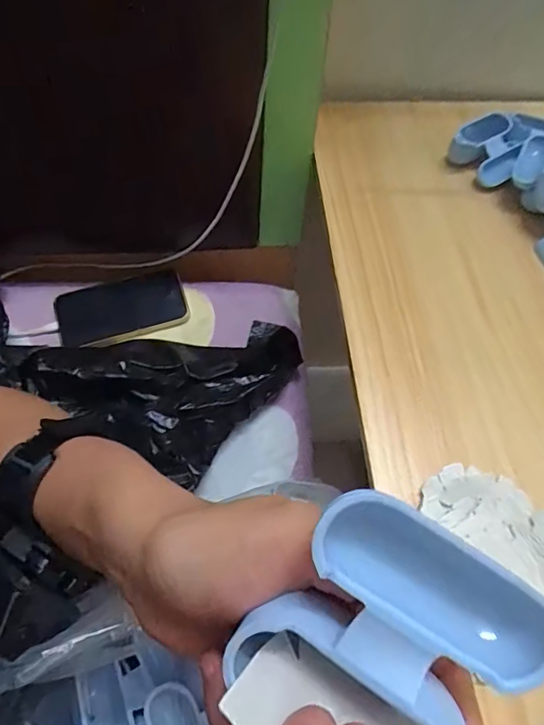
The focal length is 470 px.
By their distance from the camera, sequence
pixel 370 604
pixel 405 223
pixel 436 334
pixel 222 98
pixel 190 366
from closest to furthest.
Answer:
1. pixel 370 604
2. pixel 222 98
3. pixel 436 334
4. pixel 405 223
5. pixel 190 366

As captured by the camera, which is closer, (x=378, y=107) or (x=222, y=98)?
(x=222, y=98)

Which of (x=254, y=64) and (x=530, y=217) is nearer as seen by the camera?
(x=254, y=64)

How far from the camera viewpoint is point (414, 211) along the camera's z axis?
45.5 centimetres

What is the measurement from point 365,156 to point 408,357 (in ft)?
0.732

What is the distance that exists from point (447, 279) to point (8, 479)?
37.2cm

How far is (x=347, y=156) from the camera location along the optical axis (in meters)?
0.472

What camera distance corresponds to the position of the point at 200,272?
0.579 m

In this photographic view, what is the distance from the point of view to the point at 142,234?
473 mm

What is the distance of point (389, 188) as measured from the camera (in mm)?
461

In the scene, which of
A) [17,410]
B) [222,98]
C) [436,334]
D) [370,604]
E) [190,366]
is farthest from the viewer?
[190,366]

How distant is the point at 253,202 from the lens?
517 mm

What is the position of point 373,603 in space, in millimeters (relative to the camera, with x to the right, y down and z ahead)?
(25, 60, 116)

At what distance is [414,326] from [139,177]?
255 millimetres

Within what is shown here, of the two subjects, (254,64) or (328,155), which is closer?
(254,64)

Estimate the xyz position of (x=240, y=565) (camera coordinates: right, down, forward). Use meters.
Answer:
(-0.009, 0.056, 0.129)

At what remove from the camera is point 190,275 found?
581mm

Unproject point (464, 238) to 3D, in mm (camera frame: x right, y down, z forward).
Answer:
(182, -118, 445)

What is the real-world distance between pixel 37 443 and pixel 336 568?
16.7 cm

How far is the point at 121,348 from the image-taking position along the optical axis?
52.7cm

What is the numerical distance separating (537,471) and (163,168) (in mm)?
371

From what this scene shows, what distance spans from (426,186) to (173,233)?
0.862ft

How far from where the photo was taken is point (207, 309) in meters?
0.550
